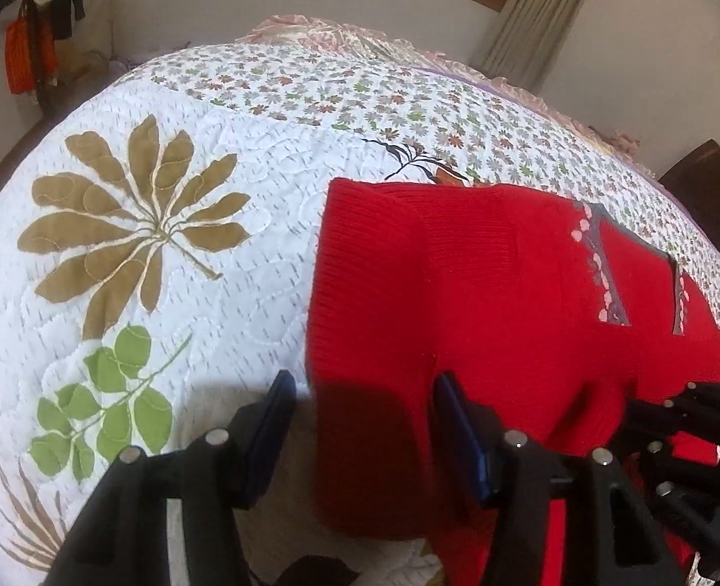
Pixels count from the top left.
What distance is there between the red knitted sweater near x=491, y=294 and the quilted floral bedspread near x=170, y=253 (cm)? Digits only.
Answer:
16.8
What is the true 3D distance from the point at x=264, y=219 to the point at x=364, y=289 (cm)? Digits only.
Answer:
6.9
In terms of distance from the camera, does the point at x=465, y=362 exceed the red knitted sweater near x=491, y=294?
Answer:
no
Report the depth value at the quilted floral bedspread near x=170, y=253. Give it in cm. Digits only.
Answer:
13.7
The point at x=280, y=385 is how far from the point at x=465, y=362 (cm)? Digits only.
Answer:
8.2
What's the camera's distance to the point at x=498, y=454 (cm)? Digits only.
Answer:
7.1
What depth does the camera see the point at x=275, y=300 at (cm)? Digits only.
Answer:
13.0
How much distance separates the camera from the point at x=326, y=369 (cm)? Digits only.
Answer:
11.0
